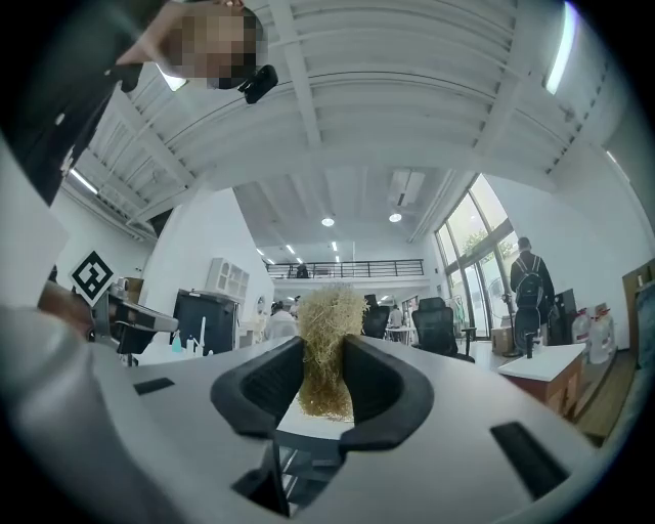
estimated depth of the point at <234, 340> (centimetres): 148
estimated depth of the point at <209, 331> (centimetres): 119
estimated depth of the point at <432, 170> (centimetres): 383
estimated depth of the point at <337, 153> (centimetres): 133
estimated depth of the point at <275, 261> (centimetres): 773
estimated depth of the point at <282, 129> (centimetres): 124
